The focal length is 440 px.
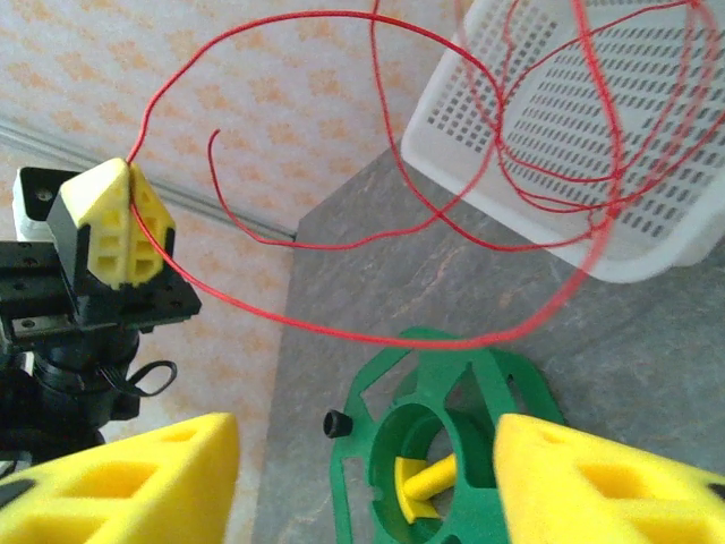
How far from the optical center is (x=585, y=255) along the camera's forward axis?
284 mm

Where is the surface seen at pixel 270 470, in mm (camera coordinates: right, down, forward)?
(-168, 350, 762)

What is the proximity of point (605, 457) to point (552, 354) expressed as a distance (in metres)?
0.354

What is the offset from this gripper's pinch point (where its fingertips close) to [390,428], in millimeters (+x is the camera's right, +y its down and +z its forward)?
(23, 130, 362)

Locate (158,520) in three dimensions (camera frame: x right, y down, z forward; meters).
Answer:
(-0.029, 0.035, 0.061)

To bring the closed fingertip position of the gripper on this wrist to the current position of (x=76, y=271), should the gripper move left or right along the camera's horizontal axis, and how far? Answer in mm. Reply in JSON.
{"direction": "left", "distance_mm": 151}

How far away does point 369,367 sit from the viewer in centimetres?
49.6

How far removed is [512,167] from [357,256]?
31.5cm

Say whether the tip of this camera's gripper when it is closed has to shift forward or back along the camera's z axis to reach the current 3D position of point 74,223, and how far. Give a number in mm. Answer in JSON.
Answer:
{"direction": "forward", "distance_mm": 127}

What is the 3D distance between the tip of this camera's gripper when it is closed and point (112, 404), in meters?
0.274

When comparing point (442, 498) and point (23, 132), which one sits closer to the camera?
point (442, 498)

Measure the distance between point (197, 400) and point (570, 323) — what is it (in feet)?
2.290

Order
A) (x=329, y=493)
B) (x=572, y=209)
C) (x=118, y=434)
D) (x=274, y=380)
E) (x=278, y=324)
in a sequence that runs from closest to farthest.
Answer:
1. (x=572, y=209)
2. (x=329, y=493)
3. (x=118, y=434)
4. (x=274, y=380)
5. (x=278, y=324)

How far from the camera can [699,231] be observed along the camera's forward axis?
23.6 cm

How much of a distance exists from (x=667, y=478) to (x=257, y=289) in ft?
3.149

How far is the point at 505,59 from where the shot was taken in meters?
0.502

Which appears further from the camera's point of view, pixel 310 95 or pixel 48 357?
pixel 310 95

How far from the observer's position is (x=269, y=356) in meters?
0.945

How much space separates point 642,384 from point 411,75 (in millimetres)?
496

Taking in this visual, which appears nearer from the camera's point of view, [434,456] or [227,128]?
[434,456]

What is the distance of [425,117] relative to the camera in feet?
1.678

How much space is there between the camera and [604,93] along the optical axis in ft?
1.350

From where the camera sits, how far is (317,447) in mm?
663

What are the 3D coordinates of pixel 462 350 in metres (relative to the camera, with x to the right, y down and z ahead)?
(0.085, 0.073, 0.394)

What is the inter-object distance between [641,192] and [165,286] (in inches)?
14.77

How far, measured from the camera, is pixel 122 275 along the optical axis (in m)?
0.241

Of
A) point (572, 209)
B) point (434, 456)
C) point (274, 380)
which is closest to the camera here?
point (572, 209)
